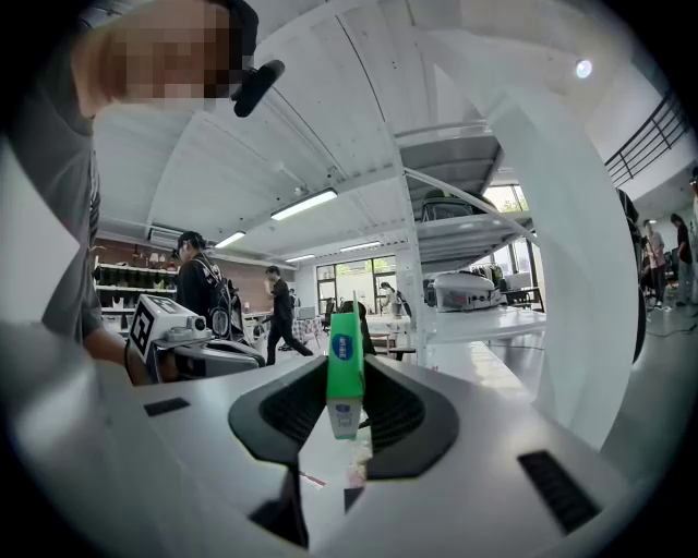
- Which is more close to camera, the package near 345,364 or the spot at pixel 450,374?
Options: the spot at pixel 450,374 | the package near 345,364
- the package near 345,364
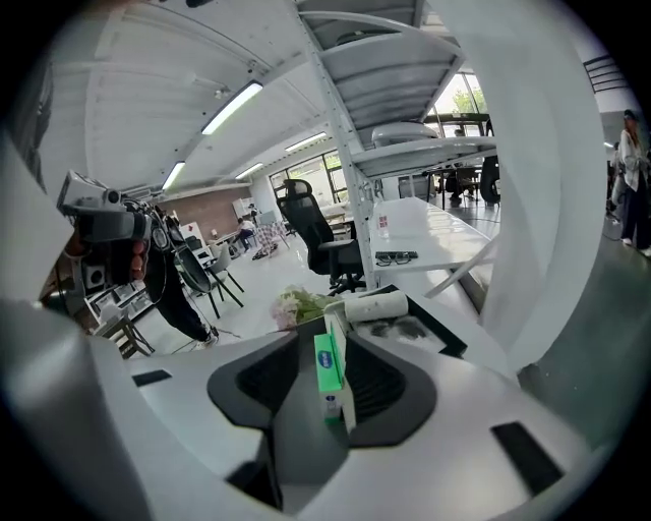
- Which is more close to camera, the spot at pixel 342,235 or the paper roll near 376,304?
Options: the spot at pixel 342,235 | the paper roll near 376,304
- the paper roll near 376,304
